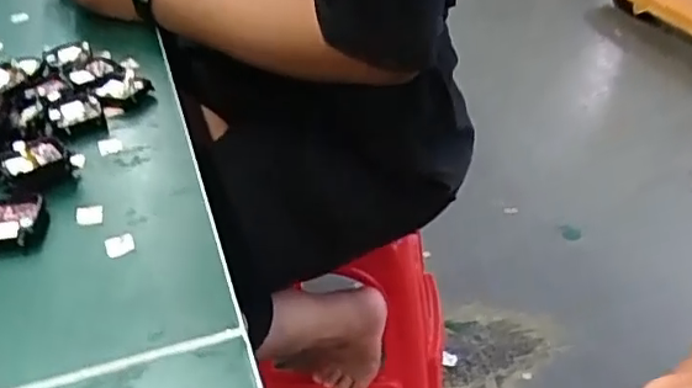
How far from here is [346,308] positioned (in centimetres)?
93.8

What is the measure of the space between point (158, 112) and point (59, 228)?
0.14 m

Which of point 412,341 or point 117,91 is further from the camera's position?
point 412,341

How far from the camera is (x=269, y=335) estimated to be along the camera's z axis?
32.96 inches

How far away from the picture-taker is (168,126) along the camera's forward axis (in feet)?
1.68

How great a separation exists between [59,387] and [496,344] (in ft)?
3.53

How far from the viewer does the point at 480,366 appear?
1.25 meters

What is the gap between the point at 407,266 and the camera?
1.02 metres

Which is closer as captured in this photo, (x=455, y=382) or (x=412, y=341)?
(x=412, y=341)

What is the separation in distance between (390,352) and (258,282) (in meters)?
0.32

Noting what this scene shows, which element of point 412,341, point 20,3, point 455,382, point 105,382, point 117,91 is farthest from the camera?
point 455,382

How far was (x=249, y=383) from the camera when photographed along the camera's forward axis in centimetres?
31.4

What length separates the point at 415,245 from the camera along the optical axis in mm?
1041

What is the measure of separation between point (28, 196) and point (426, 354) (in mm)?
788

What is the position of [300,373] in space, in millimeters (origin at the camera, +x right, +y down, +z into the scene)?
(-71, 278, 1045)

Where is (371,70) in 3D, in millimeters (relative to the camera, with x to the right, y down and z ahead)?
(21, -101, 593)

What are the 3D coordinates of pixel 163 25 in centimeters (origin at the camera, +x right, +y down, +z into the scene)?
(-17.5, -15.9, 68.5)

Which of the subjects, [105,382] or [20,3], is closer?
[105,382]

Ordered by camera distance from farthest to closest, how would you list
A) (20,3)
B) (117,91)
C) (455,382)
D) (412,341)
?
(455,382) → (412,341) → (20,3) → (117,91)

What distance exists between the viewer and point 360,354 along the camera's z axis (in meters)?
1.01

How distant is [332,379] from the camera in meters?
1.04

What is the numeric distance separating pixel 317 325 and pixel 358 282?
4.46 inches

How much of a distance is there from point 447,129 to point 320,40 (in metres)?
0.24
